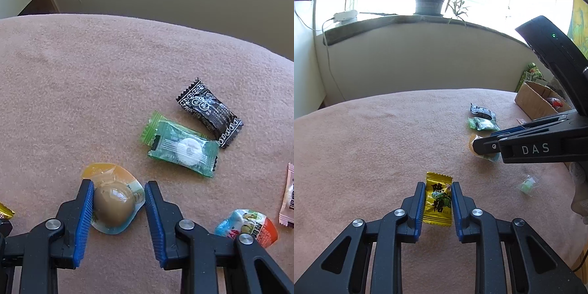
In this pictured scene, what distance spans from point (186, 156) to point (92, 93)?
0.089 metres

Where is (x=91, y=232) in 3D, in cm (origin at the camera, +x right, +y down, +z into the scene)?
(-3.5, 5.8, 12.4)

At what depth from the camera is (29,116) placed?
0.490ft

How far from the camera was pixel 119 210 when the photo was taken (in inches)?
4.41

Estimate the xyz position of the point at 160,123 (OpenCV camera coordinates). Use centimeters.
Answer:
(0.9, -1.5, 13.5)

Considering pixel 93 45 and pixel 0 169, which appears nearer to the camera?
pixel 0 169

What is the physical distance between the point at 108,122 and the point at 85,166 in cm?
3.6

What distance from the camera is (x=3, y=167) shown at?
0.445ft

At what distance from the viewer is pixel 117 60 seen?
0.166 meters

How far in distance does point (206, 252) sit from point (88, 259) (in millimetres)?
88

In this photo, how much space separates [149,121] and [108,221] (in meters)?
0.072

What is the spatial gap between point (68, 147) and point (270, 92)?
0.589 ft

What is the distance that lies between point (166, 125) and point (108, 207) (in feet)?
0.212

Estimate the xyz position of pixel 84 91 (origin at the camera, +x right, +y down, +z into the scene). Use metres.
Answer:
(-0.051, -0.046, 0.156)

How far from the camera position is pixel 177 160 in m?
0.131

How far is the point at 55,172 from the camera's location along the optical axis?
136mm

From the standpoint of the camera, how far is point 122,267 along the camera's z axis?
11.7 cm

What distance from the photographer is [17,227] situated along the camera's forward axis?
0.122 meters

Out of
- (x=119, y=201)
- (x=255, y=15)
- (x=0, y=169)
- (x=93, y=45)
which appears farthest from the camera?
(x=255, y=15)

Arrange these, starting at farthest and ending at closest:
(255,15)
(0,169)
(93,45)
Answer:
1. (255,15)
2. (93,45)
3. (0,169)

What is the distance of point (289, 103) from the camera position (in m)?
0.152

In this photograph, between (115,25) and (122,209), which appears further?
(115,25)

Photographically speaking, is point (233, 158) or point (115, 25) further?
point (115, 25)
